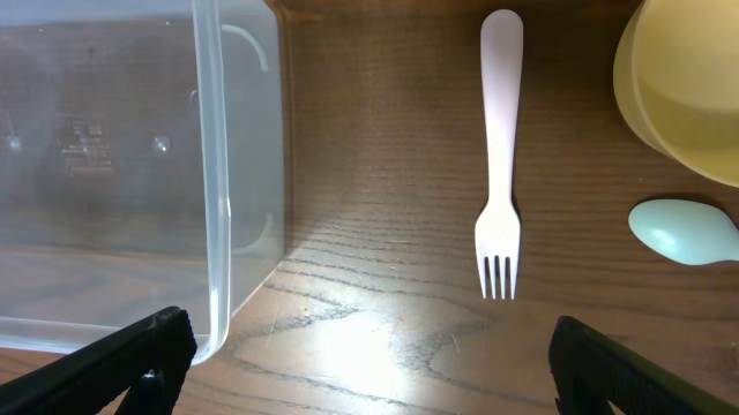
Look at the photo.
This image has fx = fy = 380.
From the end effector fingertips to the light green spoon it is 202 millimetres.
Counting only the direction the gripper points, the white fork is ahead of the jaw tips by 152 millimetres.
In its own frame, the gripper should go toward the white fork by 73 millimetres to the right and 70 millimetres up.
For the fingertips to be even with the container @ (142, 172), the arm must advance 171 millimetres.
